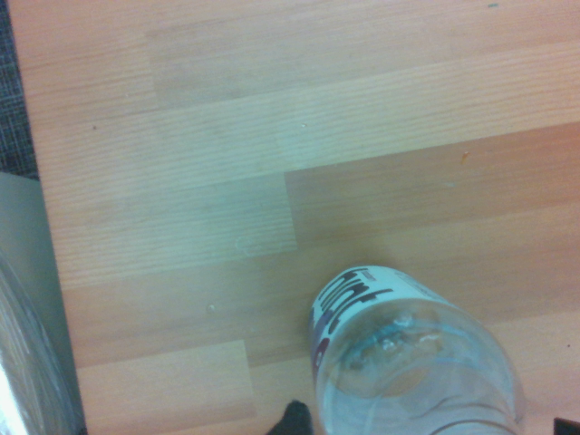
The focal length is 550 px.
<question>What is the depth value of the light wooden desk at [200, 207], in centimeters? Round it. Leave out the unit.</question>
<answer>31</answer>
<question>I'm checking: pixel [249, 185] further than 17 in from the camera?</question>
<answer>no</answer>
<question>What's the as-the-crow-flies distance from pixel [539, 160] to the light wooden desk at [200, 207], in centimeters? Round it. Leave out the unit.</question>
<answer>19</answer>
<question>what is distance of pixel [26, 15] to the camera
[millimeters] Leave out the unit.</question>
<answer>304</answer>
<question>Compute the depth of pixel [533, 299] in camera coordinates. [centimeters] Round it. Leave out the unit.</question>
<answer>31</answer>
